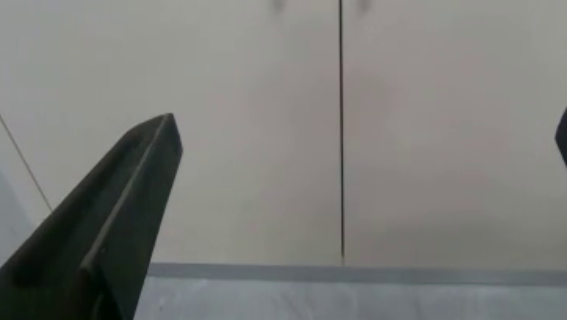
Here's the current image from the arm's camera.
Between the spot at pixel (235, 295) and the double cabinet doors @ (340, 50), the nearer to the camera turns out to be the double cabinet doors @ (340, 50).
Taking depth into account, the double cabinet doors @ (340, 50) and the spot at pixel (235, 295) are 48 centimeters apart.
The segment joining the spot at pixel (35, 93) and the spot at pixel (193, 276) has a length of 41 centimeters.
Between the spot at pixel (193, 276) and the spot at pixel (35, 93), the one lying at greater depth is the spot at pixel (193, 276).
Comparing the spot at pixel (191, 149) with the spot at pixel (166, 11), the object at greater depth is the spot at pixel (191, 149).
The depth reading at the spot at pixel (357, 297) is 80 centimeters.
